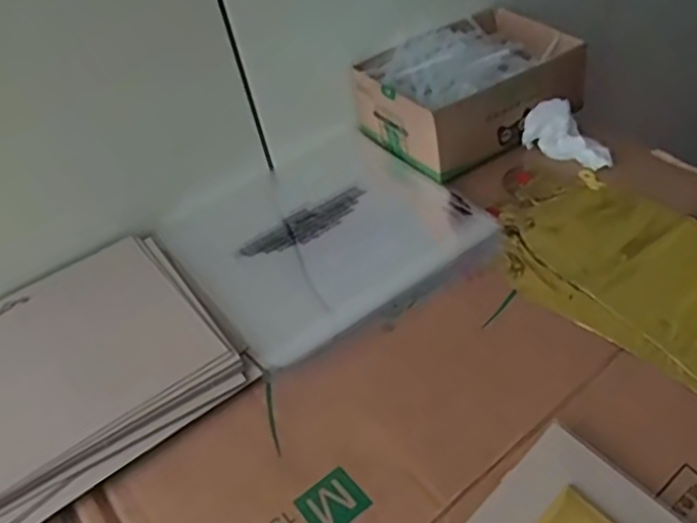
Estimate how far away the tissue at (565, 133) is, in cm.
60.6
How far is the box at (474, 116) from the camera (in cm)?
63.4
